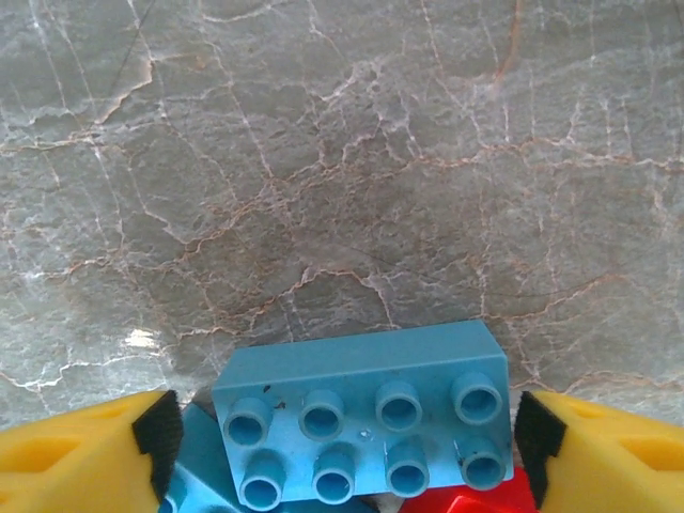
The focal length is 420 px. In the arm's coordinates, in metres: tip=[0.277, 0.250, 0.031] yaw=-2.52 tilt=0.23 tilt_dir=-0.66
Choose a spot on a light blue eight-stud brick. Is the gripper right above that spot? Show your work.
Light blue eight-stud brick: at (364, 412)
Where the gripper would land: (348, 410)
Gap right in the picture ≈ 0.004 m
Gap up in the picture ≈ 0.001 m
Picture right, in the arm's axes = (cos(yaw), sin(yaw)) = (cos(-2.52), sin(-2.52)) = (-0.813, -0.582)
Picture up, in the arm's axes = (-sin(yaw), cos(yaw)) = (0.582, -0.813)
Move = gap right * picture right + gap up * picture up = 0.004 * (-0.813, -0.582) + 0.001 * (0.582, -0.813) = (-0.003, -0.003) m
Target = tip + move = (0.277, 0.250) + (-0.003, -0.003) = (0.274, 0.247) m
Length of the move = sqrt((-0.003)^2 + (-0.003)^2) = 0.004 m
Lined up (within 0.02 m)? 0.004 < 0.02, so yes
